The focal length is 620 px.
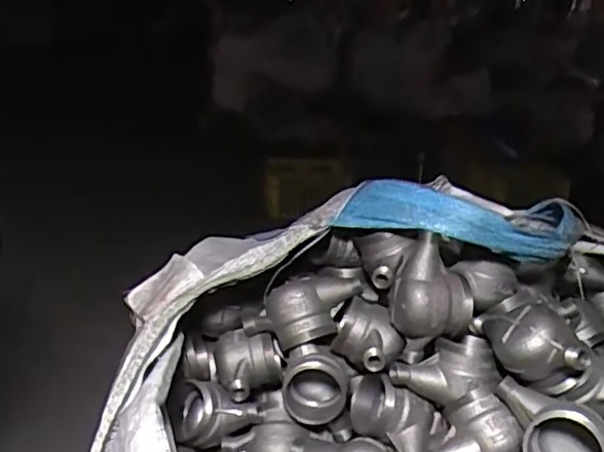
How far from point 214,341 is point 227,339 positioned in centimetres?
5.3

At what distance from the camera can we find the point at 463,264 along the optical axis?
2.619ft

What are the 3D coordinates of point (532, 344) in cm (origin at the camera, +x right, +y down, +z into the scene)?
(24.3, 12.5, 65.8)

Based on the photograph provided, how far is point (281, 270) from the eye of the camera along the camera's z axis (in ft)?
2.578

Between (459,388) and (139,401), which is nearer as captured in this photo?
(139,401)

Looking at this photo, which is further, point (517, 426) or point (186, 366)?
point (186, 366)

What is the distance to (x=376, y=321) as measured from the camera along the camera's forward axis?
0.759 meters

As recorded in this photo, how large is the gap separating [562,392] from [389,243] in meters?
0.253

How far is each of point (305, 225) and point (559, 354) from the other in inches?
12.65

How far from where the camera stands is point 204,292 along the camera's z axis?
27.86 inches

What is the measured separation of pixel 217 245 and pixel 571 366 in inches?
18.11

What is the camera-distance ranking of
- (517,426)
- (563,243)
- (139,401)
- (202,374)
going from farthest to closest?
(202,374) → (563,243) → (517,426) → (139,401)

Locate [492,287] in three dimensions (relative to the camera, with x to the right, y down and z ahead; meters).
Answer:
(0.240, 0.077, 0.788)

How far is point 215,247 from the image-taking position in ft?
2.751

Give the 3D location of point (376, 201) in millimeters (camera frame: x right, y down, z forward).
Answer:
(89, -29, 748)

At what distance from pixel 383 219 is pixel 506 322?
0.179 m

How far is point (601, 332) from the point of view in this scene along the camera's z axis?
93.4 cm

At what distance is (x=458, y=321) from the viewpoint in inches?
28.13

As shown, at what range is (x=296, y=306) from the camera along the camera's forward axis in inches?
30.10

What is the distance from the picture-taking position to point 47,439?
198.1cm

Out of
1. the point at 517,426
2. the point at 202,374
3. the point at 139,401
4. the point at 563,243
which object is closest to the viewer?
the point at 139,401

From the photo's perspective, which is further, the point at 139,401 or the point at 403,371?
the point at 403,371

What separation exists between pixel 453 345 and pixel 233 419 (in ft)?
0.945
